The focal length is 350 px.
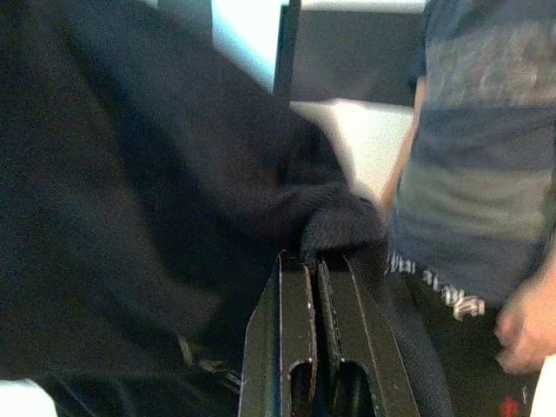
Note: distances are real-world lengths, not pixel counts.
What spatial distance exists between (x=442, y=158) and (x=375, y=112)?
0.940 ft

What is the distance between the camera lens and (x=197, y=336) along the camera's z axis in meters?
0.118

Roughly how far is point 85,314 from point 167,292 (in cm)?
3.5

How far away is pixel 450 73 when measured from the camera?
1.826 feet

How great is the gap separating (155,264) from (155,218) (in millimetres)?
15

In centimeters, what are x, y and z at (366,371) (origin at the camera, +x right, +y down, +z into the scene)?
(1.6, 3.0, 6.3)

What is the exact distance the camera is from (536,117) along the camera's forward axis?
18.45 inches

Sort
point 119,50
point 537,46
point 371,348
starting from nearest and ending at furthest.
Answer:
point 371,348 < point 119,50 < point 537,46

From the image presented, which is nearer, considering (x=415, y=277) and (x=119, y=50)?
(x=119, y=50)

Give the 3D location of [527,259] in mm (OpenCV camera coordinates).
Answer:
(365, 82, 509)

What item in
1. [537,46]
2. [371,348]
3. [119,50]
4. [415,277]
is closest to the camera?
[371,348]

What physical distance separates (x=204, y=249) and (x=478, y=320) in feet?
1.928

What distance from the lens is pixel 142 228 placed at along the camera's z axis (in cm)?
11.3

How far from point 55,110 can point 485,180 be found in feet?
1.836

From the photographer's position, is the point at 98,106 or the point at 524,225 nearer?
the point at 98,106

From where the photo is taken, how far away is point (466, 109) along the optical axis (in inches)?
21.10

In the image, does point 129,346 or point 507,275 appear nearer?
point 129,346

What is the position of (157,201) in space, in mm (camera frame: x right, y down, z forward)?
(-39, 0, 113)

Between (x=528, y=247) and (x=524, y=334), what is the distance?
0.124 m

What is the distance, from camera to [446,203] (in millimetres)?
574

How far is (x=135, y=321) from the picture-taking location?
0.397 ft

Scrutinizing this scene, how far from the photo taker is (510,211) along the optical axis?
0.508m

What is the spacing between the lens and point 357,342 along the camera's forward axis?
68 millimetres
